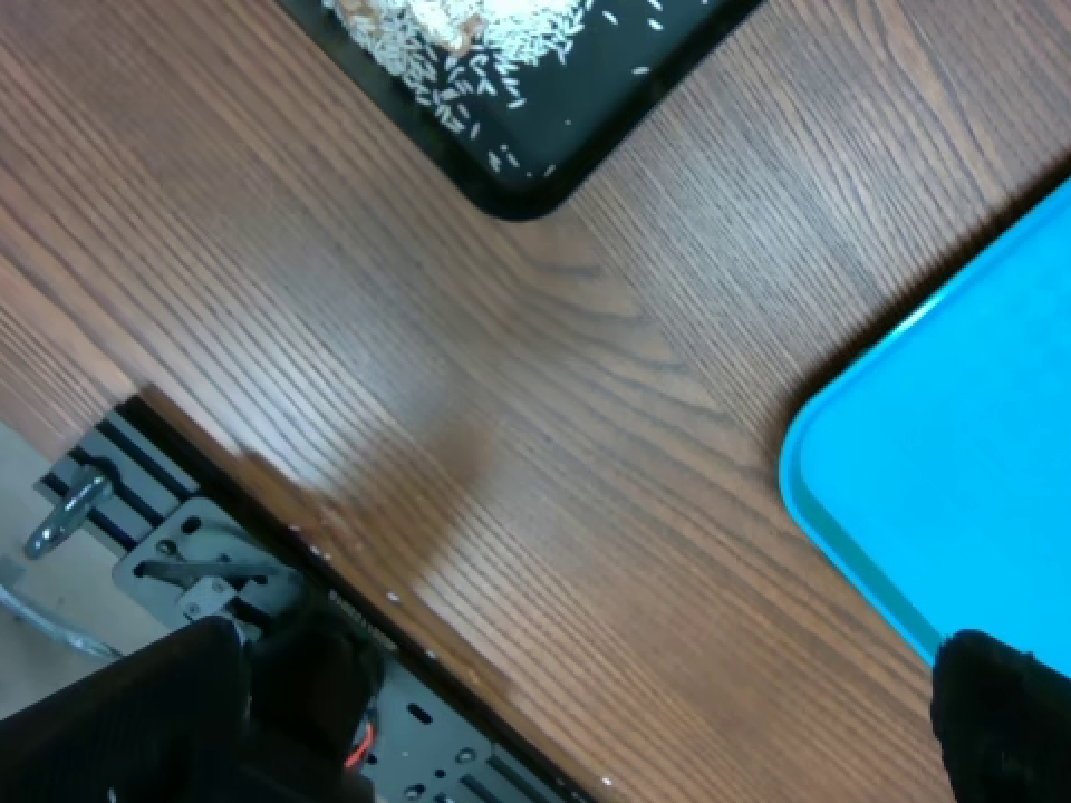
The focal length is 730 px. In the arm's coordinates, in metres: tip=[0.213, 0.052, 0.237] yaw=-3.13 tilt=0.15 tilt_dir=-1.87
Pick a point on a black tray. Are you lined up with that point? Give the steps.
Black tray: pixel (587, 99)
Where the gripper would land: (570, 306)
Offset right in the image ≈ 0.007 m
Offset up in the image ≈ 0.089 m
Image right, in the arm's axes = (cos(yaw), sin(yaw)) = (cos(-3.13), sin(-3.13)) = (-1.000, -0.012)
Image up, in the arm's axes = (-sin(yaw), cos(yaw)) = (0.012, -1.000)
Move = offset right × image right + offset up × image up = 0.007 × (-1.000, -0.012) + 0.089 × (0.012, -1.000) = (-0.006, -0.089) m
New position = tip + move = (0.213, 0.052) + (-0.006, -0.089) = (0.207, -0.037) m
Length of the move = √((-0.006)² + (-0.089)²) = 0.089 m
Lined up (within 0.02 m)? 0.089 ≥ 0.02, so no
